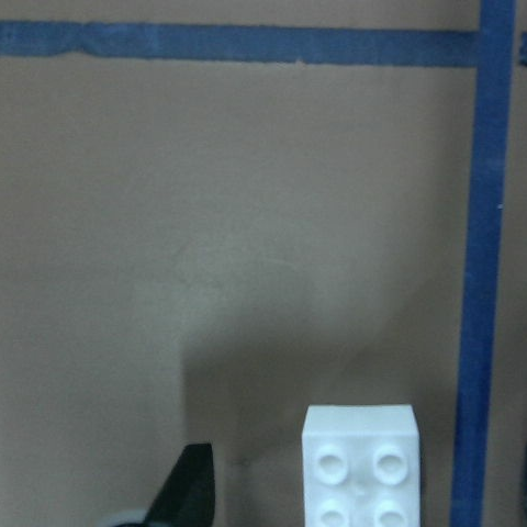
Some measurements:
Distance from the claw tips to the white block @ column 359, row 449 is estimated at 19 mm.
